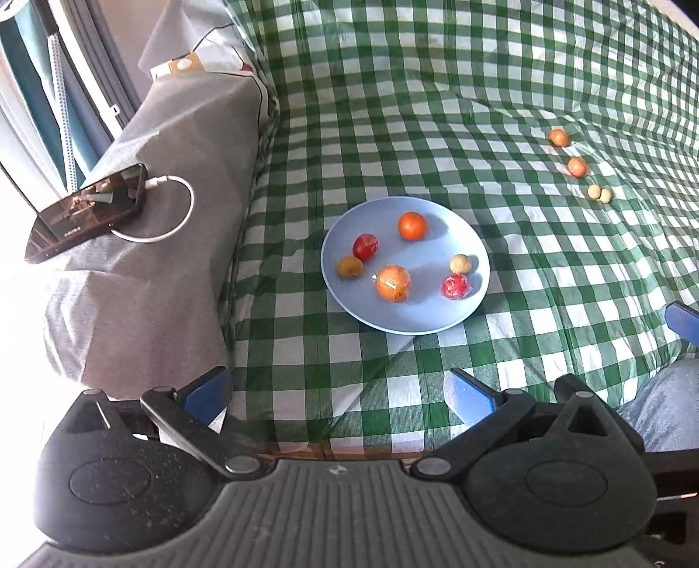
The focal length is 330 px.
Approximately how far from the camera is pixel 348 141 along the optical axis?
1.723 ft

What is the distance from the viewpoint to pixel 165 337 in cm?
24.2

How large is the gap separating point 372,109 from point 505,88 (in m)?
0.308

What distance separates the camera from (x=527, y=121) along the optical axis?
52.4 cm

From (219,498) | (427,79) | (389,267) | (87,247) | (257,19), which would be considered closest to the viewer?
(219,498)

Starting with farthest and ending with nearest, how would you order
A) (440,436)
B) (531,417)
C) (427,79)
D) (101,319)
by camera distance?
(427,79), (440,436), (101,319), (531,417)

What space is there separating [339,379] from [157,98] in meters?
0.460

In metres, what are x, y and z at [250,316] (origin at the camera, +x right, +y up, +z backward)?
(-0.103, -0.029, -0.360)

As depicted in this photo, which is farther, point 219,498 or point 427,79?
point 427,79

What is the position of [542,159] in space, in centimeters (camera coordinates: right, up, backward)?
(37.6, 24.5, -48.2)

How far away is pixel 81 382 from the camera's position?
180 millimetres

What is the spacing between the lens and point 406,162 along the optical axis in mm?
487

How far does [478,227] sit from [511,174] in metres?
0.151

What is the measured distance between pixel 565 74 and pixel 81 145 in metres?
1.168

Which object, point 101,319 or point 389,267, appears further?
point 389,267

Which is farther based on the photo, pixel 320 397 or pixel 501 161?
pixel 501 161

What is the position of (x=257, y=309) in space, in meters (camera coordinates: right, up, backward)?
(-0.096, -0.021, -0.365)

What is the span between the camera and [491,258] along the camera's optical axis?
38.5 cm

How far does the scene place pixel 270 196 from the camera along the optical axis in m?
0.466

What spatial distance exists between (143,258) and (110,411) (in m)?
0.214

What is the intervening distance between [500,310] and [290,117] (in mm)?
526

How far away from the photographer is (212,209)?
0.332 meters

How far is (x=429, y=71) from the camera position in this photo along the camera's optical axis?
530 millimetres
